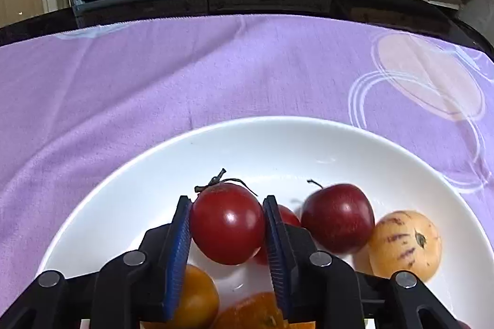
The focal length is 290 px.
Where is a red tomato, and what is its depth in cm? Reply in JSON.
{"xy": [227, 225], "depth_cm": 10.0}
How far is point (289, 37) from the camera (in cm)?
29.4
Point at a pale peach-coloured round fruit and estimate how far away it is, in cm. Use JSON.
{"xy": [404, 242], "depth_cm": 11.3}
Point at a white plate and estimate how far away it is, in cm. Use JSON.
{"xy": [274, 153], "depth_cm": 16.8}
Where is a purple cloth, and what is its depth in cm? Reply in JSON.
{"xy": [11, 132], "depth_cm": 21.2}
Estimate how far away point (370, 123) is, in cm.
22.0
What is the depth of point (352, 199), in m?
0.126
